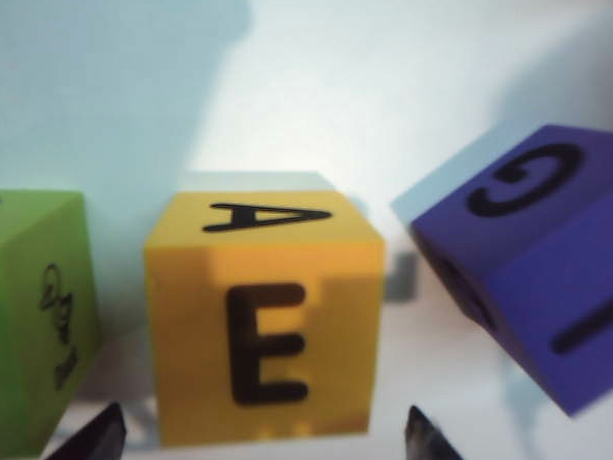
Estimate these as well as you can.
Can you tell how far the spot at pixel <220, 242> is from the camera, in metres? 0.096
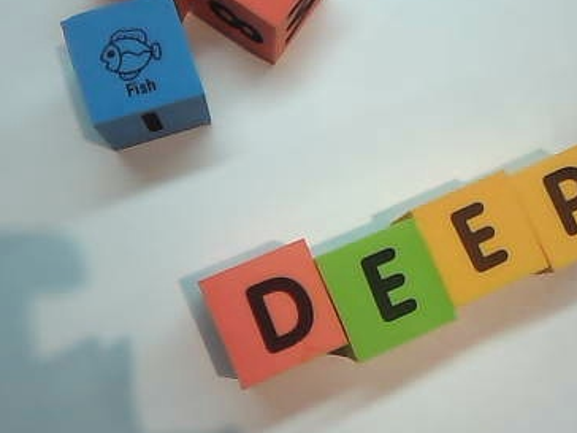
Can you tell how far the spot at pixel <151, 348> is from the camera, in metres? 0.360
